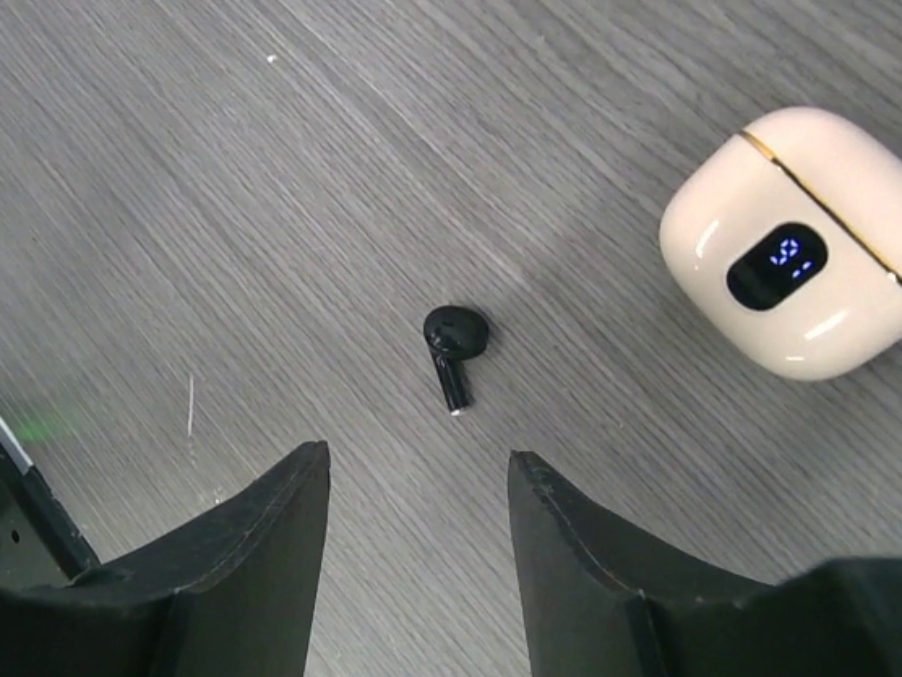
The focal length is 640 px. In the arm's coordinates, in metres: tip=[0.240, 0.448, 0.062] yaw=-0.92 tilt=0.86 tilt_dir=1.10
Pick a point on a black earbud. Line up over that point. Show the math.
Black earbud: pixel (455, 330)
Where the gripper would land: (483, 431)
Gap right in the picture: about -0.004 m
Gap up in the picture: about 0.029 m
Picture right, in the arm's axes = (cos(yaw), sin(yaw)) = (cos(-0.92), sin(-0.92)) = (0.606, -0.796)
Picture up, in the arm's axes = (-sin(yaw), cos(yaw)) = (0.796, 0.606)
Move = gap right * picture right + gap up * picture up = -0.004 * (0.606, -0.796) + 0.029 * (0.796, 0.606) = (0.021, 0.021) m
Target = tip + move = (0.240, 0.448) + (0.021, 0.021) = (0.261, 0.469) m
Distance to move = sqrt(0.021^2 + 0.021^2) = 0.030 m
Lined up already (within 0.02 m)? 0.030 >= 0.02, so no
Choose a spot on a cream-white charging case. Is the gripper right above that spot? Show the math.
Cream-white charging case: pixel (802, 239)
Where the gripper would land: (483, 431)
Gap right in the picture: about 0.077 m
Gap up in the picture: about 0.050 m
Picture right, in the arm's axes = (cos(yaw), sin(yaw)) = (cos(-0.92), sin(-0.92)) = (0.606, -0.796)
Picture up, in the arm's axes = (-sin(yaw), cos(yaw)) = (0.796, 0.606)
Move = gap right * picture right + gap up * picture up = 0.077 * (0.606, -0.796) + 0.050 * (0.796, 0.606) = (0.086, -0.031) m
Target = tip + move = (0.240, 0.448) + (0.086, -0.031) = (0.326, 0.417) m
Distance to move = sqrt(0.086^2 + (-0.031)^2) = 0.091 m
Lined up (within 0.02 m)? 0.091 >= 0.02, so no
